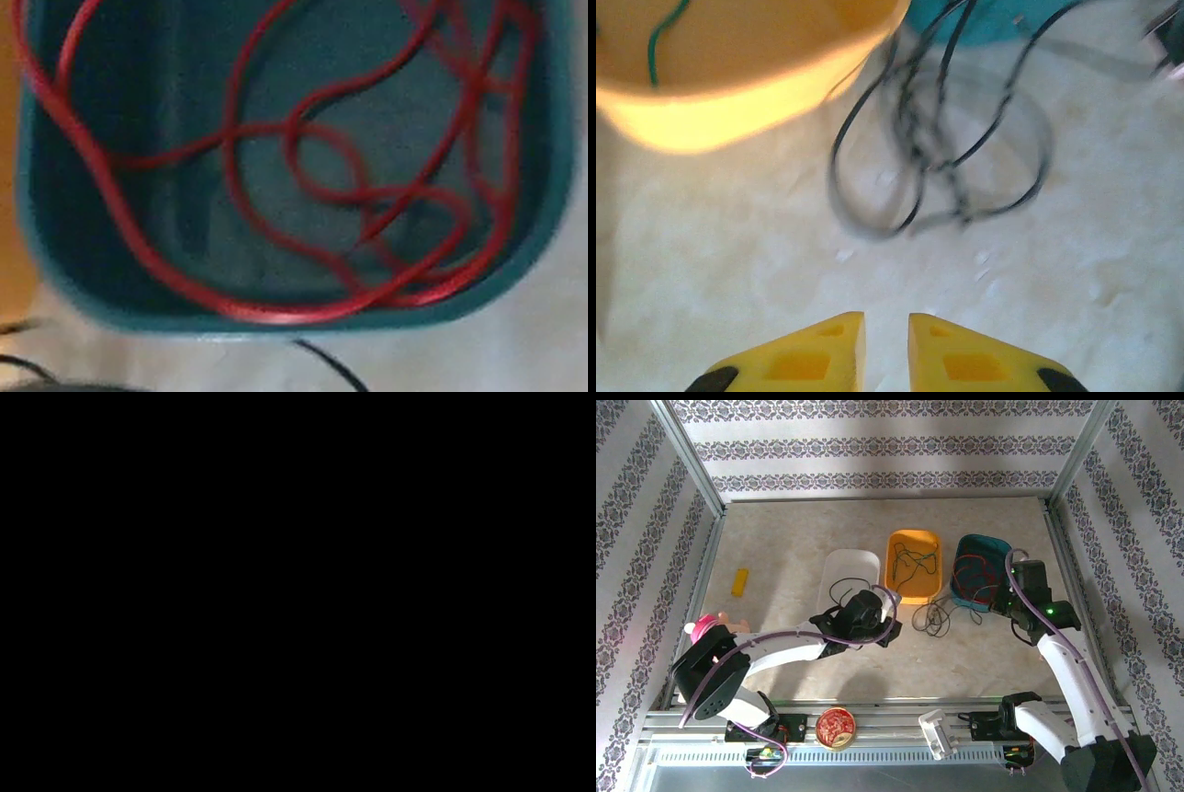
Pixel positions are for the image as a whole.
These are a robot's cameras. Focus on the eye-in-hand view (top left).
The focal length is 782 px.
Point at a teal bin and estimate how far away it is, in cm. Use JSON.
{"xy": [559, 42], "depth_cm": 20.8}
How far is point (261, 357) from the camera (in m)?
0.274
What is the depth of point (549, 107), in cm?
21.7
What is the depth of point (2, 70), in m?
0.289
